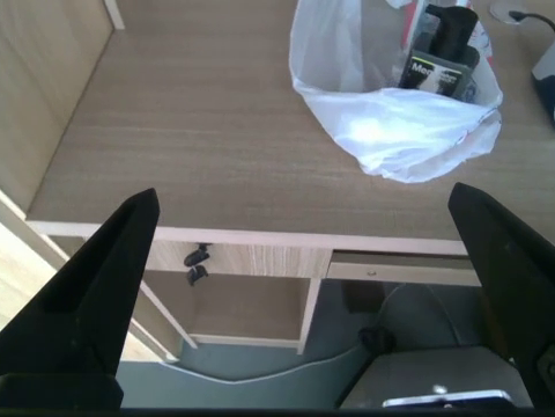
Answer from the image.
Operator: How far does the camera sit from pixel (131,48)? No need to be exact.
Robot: 52 cm
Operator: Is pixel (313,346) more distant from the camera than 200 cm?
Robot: no
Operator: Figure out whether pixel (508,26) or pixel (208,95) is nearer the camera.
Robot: pixel (208,95)
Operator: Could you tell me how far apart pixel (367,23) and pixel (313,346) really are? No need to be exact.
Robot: 76 cm
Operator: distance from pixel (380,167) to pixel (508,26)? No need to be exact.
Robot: 38 cm
